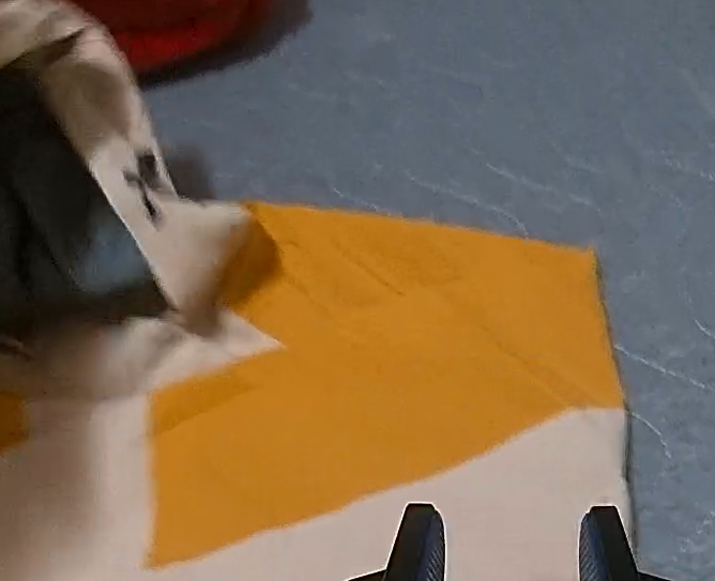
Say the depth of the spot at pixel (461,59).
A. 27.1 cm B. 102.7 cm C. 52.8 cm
C

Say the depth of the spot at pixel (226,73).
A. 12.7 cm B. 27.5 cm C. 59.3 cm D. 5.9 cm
C

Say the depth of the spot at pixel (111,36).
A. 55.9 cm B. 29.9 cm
A

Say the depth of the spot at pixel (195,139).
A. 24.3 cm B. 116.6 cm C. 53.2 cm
C

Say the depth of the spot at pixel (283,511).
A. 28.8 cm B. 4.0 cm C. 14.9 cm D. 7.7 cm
A

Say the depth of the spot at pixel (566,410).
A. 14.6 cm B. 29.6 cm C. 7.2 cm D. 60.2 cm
B

